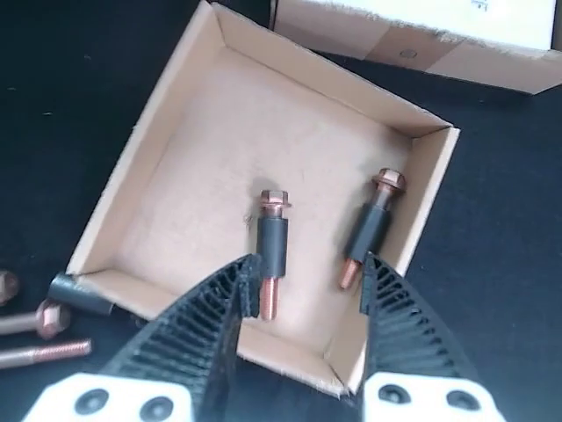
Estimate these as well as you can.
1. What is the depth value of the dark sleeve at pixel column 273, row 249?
~22.8 cm.
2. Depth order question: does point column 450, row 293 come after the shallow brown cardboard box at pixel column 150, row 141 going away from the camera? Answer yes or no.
Yes.
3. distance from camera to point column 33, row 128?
~23.5 cm.
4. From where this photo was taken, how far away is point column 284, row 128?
~24.5 cm.
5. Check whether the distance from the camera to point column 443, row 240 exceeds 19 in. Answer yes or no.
No.
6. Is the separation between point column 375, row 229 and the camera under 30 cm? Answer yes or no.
Yes.
